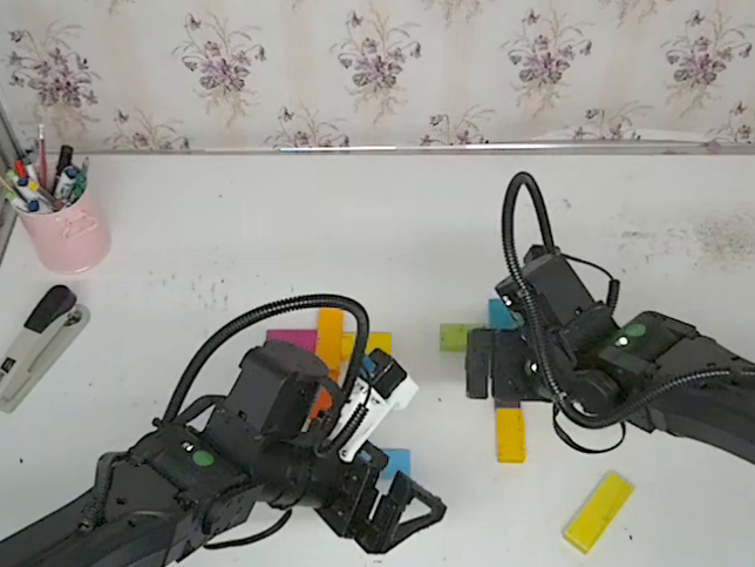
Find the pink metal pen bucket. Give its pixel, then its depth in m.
(74, 240), 1.046 m
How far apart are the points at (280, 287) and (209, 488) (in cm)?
51.2
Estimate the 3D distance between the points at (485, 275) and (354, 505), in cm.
46.3
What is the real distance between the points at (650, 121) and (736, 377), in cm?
76.5
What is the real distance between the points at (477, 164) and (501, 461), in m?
0.481
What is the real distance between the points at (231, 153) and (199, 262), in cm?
22.7
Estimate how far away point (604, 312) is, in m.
0.695
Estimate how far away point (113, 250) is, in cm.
112.8
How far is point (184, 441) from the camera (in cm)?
62.1
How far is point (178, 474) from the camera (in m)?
0.590
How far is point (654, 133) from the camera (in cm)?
128.2
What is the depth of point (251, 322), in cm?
62.0
